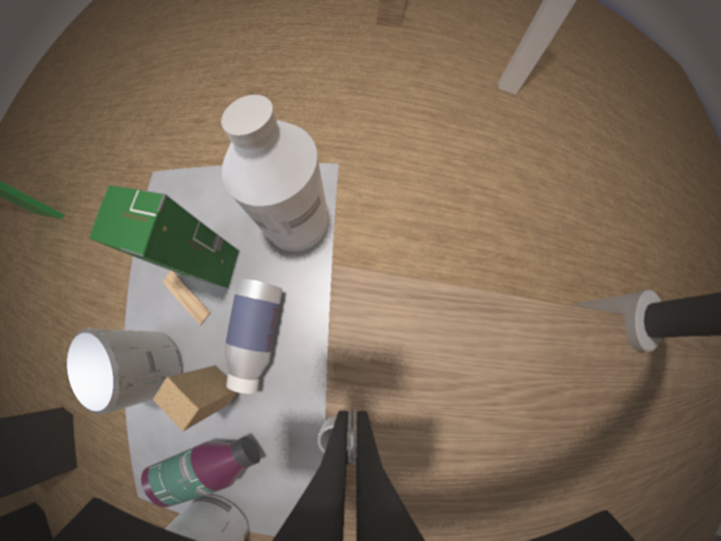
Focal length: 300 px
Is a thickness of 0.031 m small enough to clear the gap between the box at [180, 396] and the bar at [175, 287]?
Yes
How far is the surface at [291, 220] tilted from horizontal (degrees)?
90 deg
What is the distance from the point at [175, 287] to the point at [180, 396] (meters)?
0.145 m
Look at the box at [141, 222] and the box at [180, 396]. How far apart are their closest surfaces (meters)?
0.082 m
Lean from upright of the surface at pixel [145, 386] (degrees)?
0 deg
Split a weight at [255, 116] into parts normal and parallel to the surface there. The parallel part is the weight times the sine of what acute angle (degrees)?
0 deg
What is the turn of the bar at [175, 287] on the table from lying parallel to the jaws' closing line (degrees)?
38 deg
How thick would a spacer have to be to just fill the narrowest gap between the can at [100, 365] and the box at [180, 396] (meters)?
0.026 m
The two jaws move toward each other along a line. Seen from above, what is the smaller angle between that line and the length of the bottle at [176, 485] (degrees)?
33 deg
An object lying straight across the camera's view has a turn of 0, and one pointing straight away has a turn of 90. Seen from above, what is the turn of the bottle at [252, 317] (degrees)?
80 deg
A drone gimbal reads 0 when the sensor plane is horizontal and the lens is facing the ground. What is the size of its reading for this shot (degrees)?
11 deg
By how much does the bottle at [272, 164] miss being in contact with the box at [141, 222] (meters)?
0.034 m
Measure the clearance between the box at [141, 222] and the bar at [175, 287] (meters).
0.005 m
